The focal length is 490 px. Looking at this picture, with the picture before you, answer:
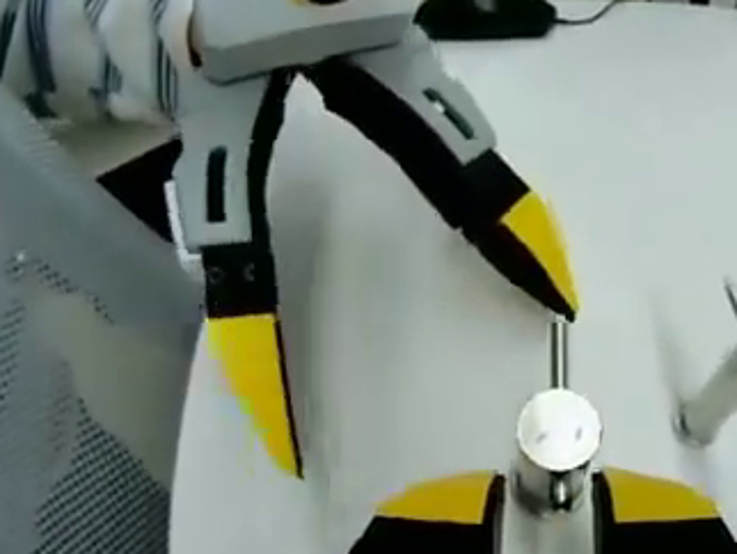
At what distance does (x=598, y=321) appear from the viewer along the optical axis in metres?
0.175

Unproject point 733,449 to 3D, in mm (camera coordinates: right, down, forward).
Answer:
(124, 65, 128)

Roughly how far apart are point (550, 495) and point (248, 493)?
117 millimetres

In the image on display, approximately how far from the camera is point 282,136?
304mm

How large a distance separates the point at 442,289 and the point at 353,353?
1.82 inches

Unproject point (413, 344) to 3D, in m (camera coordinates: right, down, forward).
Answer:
(0.017, 0.027, 0.192)

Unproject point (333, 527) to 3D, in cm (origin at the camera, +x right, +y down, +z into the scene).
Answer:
(-1.8, 8.7, 15.8)

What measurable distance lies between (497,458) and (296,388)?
0.084 m

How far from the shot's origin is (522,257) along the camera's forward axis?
0.549 ft

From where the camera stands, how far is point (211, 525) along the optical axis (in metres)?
0.169

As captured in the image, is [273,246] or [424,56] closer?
[424,56]

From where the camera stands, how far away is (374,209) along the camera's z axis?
242mm

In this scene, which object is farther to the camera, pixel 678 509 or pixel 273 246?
pixel 273 246

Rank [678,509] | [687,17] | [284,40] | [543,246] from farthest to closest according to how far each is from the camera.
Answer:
[687,17] → [543,246] → [284,40] → [678,509]

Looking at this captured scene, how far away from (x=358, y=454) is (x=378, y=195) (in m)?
0.130

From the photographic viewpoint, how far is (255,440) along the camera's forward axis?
0.185 meters

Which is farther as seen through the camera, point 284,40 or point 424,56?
point 424,56

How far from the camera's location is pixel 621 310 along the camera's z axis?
175 mm

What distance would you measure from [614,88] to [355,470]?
266mm

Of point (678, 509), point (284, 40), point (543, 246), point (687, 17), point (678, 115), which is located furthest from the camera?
point (687, 17)

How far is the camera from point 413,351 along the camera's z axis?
0.190 metres

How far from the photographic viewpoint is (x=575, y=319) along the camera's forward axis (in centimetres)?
17.9

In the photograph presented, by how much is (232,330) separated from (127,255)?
0.113 metres
